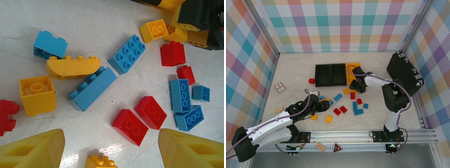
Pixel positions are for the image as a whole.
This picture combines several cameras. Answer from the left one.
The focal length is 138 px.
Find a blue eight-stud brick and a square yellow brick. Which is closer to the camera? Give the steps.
Blue eight-stud brick: pixel (127, 53), depth ≈ 20.7 cm
Square yellow brick: pixel (37, 95), depth ≈ 13.7 cm
Comparison: 13.7 < 20.7
Answer: square yellow brick
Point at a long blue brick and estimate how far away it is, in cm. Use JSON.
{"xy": [93, 88], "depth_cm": 16.6}
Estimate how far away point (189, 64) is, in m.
0.325
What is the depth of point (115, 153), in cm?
20.5
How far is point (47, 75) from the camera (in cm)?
16.3
